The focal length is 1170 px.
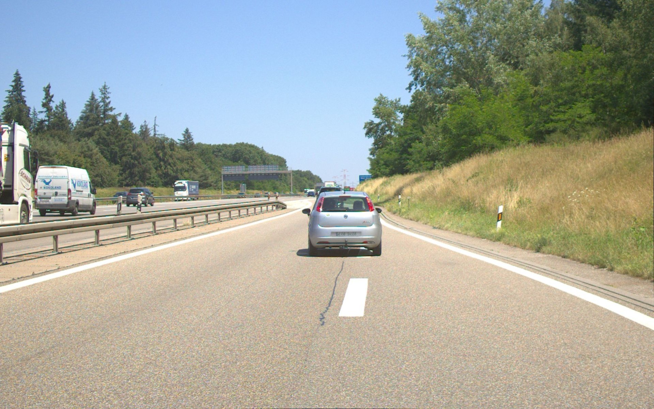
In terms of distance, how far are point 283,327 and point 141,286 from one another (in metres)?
5.77

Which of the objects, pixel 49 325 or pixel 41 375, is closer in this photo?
pixel 41 375

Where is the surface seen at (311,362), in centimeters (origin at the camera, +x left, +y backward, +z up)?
(12, -1054, -145)

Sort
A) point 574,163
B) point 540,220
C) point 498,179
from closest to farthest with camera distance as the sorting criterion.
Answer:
point 540,220
point 574,163
point 498,179

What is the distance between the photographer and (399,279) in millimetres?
19897

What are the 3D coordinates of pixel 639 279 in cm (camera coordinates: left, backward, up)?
(-525, -1948, -132)

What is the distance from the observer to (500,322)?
13528 mm

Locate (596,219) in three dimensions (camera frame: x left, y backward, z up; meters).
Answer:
(-6.75, -28.98, -0.48)

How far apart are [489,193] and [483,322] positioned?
3692 cm

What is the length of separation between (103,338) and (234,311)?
3.16 meters

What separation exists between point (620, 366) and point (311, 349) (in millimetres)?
2901

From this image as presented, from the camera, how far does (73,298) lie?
16.2m

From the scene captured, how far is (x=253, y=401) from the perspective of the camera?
852 centimetres

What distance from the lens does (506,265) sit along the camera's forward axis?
77.8ft

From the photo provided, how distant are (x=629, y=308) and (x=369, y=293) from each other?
3.94m

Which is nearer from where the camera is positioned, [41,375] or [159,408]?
[159,408]

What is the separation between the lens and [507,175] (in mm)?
52721

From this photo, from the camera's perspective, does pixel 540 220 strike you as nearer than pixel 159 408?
No

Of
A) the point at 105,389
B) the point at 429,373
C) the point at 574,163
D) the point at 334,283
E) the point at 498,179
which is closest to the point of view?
the point at 105,389

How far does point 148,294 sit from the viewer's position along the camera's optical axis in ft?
55.5

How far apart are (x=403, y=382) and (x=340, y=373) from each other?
0.63 m

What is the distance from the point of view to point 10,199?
126 feet

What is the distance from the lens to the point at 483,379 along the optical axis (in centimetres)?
950
